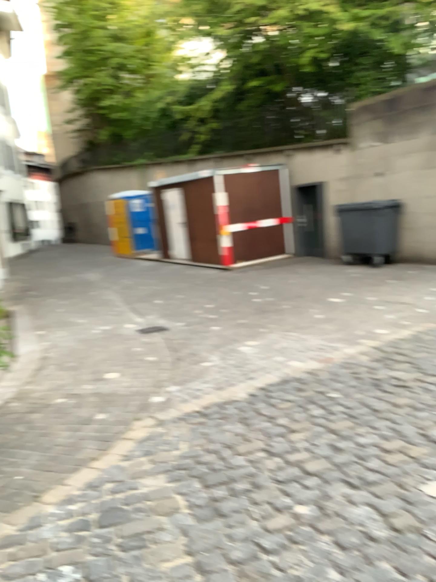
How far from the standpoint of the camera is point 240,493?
8.79ft

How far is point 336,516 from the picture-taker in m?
2.39

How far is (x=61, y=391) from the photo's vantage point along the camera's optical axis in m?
4.50

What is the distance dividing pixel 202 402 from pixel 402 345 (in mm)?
2223

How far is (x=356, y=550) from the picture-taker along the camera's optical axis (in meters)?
2.15

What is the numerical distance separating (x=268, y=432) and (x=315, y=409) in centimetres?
49

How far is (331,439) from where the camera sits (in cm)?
319

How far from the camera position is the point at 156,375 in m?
4.79

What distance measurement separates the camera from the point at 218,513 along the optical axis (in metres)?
2.52

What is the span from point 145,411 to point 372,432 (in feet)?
5.76

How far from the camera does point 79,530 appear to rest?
8.08 feet

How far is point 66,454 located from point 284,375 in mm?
2079

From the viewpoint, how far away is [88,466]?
311 cm

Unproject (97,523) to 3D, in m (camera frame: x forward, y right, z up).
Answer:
(2.51, -0.62, -1.19)

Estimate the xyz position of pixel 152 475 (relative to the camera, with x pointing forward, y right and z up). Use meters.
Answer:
(2.95, -0.40, -1.12)

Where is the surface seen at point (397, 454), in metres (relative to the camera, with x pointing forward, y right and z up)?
(2.90, 1.06, -0.98)
